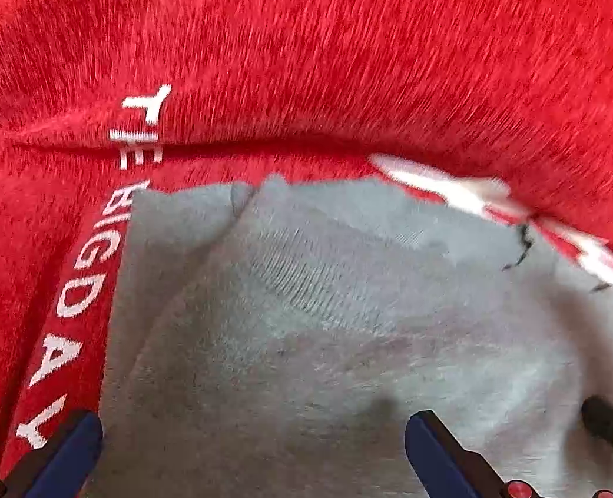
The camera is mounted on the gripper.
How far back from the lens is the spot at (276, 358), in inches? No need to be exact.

Depth: 5in.

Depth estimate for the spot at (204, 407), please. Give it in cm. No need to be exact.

Roughly 12cm from the viewpoint.

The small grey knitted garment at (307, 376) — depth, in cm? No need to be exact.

Close to 13cm.

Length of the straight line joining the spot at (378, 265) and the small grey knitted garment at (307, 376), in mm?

approx 76mm

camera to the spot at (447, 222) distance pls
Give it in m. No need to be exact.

It's roughly 0.25m from the lens.

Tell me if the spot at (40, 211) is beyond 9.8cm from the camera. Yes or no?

Yes.

